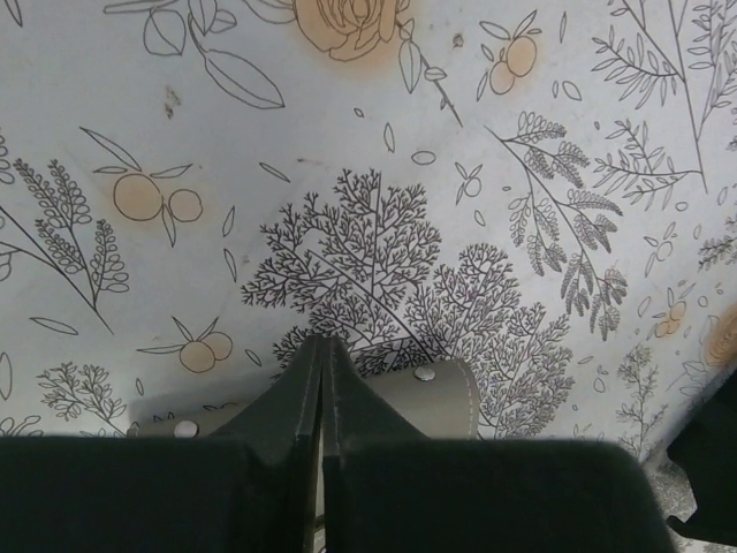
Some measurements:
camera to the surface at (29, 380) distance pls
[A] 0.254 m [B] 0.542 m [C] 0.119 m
[C] 0.119 m

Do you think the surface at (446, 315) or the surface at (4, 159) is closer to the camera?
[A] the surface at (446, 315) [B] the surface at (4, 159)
[B] the surface at (4, 159)

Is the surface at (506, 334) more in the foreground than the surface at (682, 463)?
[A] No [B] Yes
[B] Yes

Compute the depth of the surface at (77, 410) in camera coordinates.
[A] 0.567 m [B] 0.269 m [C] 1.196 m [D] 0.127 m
[D] 0.127 m

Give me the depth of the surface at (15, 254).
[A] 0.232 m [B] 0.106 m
[B] 0.106 m

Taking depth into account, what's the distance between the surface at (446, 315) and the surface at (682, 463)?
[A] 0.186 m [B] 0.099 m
[A] 0.186 m

